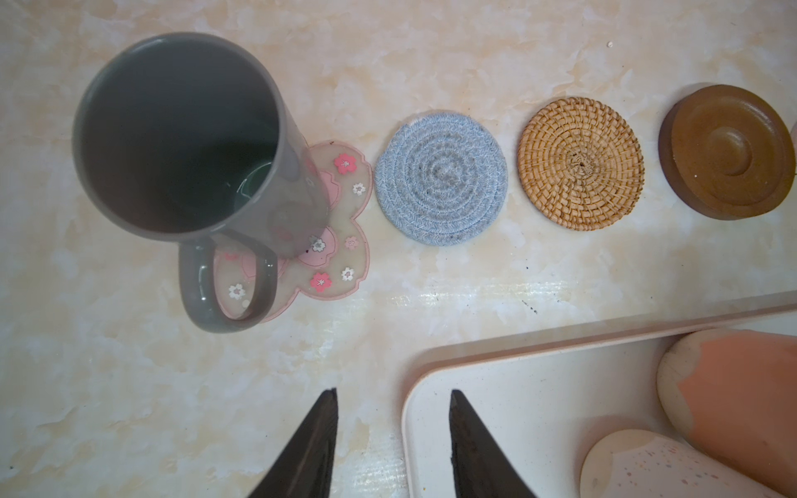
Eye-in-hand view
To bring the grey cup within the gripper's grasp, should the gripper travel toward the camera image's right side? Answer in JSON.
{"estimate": "no"}
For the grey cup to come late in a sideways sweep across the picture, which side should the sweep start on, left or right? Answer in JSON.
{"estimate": "right"}
